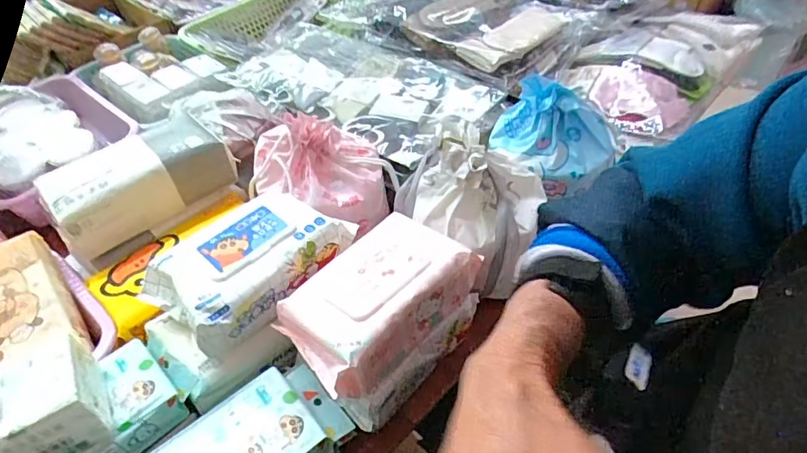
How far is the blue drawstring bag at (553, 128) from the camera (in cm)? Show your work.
Endpoints: (520, 81), (616, 159)
Real span ≈ 15.2 cm
Apparent span = √((616 - 520)² + (159 - 81)²) = 124 px
Focal length ≈ 500 px
Depth = focal length · real span / apparent span = 500 · 15.2 / 124 = 61.3 cm
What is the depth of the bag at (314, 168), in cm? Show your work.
Endpoints: (254, 152), (389, 209)
Real span ≈ 18.7 cm
Apparent span = √((389 - 254)² + (209 - 152)²) = 147 px
Depth = focal length · real span / apparent span = 500 · 18.7 / 147 = 63.6 cm
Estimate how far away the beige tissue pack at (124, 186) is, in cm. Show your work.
Endpoints: (53, 224), (223, 142)
Real span ≈ 23.2 cm
Apparent span = √((223 - 53)² + (224 - 142)²) = 189 px
Depth = focal length · real span / apparent span = 500 · 23.2 / 189 = 61.4 cm
